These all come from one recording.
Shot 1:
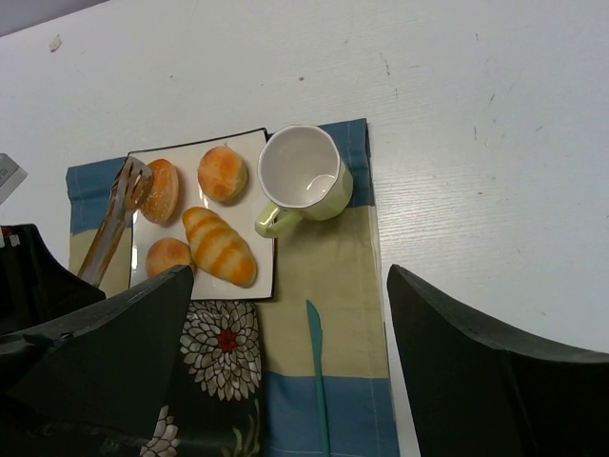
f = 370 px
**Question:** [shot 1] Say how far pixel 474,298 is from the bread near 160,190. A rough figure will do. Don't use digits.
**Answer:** Forty centimetres

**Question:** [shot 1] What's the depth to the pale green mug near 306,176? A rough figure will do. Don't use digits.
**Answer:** Forty-four centimetres

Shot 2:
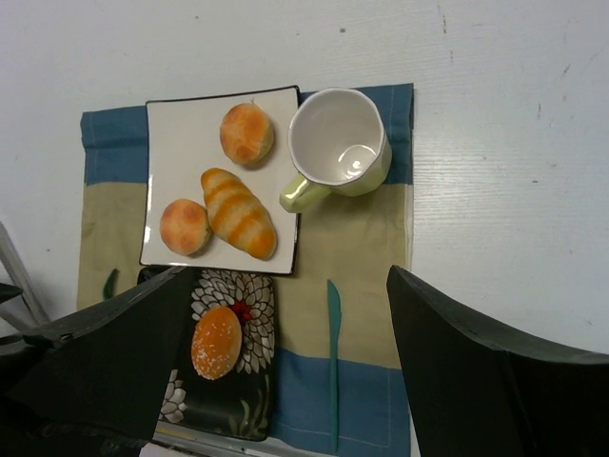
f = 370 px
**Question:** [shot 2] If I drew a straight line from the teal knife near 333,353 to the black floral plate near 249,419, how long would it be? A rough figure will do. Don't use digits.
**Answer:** Thirteen centimetres

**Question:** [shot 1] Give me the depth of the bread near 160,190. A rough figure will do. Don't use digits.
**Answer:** Forty-eight centimetres

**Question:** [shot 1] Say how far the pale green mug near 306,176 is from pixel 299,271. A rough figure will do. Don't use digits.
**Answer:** Eleven centimetres

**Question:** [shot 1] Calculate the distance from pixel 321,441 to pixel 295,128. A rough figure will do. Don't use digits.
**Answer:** Thirty-four centimetres

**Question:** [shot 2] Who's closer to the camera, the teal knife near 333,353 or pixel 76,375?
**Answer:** Pixel 76,375

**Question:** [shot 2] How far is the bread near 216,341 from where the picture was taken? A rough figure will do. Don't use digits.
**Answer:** Forty-one centimetres

